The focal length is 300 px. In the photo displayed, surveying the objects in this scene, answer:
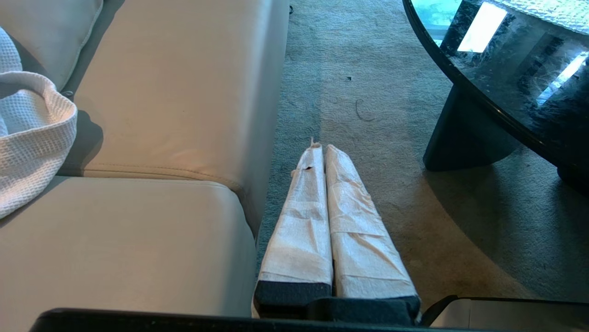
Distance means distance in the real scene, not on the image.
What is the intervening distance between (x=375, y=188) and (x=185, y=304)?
0.638 meters

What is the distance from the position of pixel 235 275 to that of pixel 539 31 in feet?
1.865

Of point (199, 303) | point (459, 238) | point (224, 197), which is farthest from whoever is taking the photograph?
point (459, 238)

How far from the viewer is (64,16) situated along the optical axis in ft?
1.270

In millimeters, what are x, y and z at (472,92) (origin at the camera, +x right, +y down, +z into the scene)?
(242, -109, 400)

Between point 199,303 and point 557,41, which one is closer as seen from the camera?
point 199,303

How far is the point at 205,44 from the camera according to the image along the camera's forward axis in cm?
44.4

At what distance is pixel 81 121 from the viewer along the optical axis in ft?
1.233

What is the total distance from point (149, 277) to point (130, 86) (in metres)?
0.257

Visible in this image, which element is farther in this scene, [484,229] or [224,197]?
[484,229]

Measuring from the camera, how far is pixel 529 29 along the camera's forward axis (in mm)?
458

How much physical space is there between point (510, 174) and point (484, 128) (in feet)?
0.855

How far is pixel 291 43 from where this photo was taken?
1.143 m

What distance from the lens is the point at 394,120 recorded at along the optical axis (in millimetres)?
938

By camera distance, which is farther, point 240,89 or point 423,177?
point 423,177

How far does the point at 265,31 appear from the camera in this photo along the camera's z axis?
1.656 ft

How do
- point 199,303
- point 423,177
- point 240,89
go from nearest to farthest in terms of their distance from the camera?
point 199,303 → point 240,89 → point 423,177

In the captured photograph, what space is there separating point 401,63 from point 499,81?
2.392 feet

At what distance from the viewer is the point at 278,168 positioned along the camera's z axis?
848 millimetres

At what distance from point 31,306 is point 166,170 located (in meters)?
0.168

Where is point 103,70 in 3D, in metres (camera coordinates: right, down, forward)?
(-0.262, -0.141, 0.406)

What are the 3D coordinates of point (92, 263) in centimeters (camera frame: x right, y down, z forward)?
(-19.3, 8.6, 28.4)

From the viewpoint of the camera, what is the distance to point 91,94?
15.38 inches
